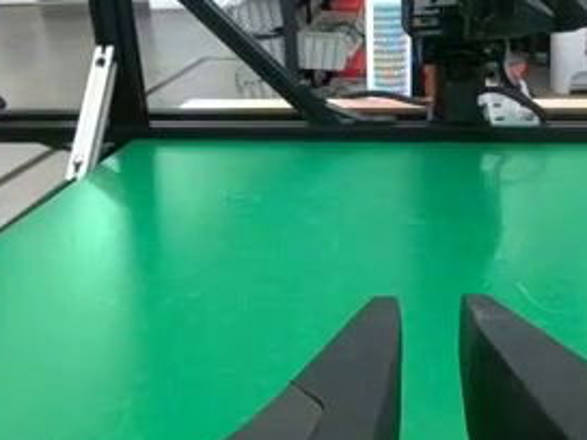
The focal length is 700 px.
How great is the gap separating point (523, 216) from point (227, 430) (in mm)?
304

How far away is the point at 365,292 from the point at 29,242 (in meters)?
0.273

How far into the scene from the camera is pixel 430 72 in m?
0.718

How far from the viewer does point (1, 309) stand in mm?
470

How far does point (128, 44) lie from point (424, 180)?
13.60 inches

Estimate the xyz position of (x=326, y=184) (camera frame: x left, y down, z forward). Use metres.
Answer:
(-0.032, -0.032, 0.626)

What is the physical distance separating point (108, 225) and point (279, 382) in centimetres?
25.7

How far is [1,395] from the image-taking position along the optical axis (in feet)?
1.275

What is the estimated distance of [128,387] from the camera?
386 mm

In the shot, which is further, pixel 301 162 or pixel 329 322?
pixel 301 162

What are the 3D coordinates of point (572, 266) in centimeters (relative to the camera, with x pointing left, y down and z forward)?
(-19.3, 3.2, 46.3)

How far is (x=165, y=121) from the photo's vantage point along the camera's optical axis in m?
0.789

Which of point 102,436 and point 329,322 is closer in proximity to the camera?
point 102,436

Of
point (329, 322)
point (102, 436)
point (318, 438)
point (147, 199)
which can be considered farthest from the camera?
point (147, 199)

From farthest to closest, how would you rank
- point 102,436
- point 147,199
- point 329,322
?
point 147,199 > point 329,322 > point 102,436

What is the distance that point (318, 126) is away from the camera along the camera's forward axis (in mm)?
731

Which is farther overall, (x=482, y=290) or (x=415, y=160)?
(x=415, y=160)

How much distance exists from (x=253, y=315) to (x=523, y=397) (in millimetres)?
372

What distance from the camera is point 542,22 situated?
1.559 feet

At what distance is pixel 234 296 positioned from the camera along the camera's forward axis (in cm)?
46.4

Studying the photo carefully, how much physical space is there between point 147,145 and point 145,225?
210 millimetres

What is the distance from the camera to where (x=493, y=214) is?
0.546 meters

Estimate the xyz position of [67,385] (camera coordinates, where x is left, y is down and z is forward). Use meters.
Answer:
(0.121, 0.090, 0.393)
